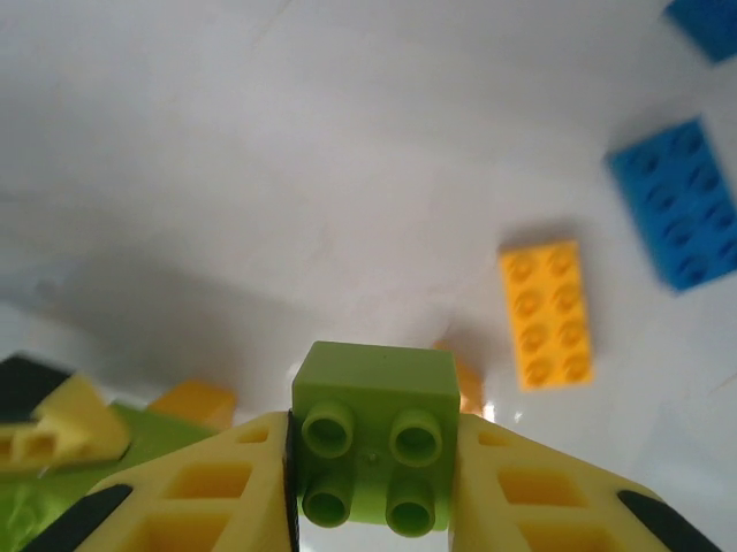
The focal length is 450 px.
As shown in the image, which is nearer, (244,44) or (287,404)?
(244,44)

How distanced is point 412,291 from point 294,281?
0.204ft

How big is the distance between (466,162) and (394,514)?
0.16m

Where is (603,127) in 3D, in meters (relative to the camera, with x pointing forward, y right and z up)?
(0.194, 0.103, 0.065)

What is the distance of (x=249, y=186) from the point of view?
232 mm

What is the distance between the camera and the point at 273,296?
24.2cm

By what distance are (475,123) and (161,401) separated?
21.0cm

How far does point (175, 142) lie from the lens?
23.5 centimetres

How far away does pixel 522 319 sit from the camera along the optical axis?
0.652 ft

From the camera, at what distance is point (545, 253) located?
19.2cm

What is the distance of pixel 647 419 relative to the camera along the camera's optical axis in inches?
8.49

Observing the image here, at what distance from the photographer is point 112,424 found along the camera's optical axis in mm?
190

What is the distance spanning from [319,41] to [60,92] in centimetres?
14.7

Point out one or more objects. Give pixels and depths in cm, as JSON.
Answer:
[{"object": "blue brick", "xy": [679, 201], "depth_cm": 17.6}, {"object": "small lime brick", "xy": [374, 442], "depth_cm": 8.5}, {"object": "long orange brick", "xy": [547, 314], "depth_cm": 19.5}]

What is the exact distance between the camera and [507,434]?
0.08 m

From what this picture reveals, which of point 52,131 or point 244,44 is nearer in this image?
point 244,44

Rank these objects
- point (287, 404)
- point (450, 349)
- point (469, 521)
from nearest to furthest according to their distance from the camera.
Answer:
point (469, 521)
point (450, 349)
point (287, 404)

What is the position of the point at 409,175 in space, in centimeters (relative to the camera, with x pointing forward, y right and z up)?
(21.5, 2.0, 4.8)
